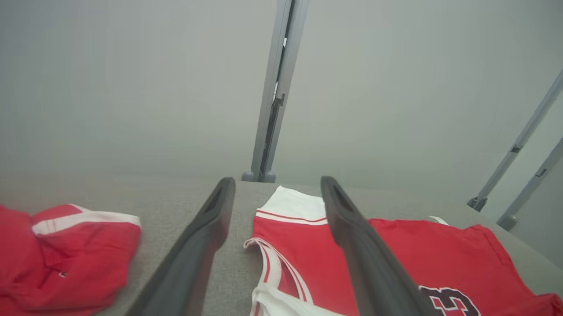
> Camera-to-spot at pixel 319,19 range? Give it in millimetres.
542 mm
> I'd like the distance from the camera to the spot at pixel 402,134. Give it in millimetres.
736 mm
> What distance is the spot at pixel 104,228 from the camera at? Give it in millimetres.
212 mm
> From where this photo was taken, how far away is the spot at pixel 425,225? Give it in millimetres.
365 mm
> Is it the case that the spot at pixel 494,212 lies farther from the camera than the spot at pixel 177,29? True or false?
true
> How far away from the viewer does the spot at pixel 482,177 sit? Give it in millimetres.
884 mm
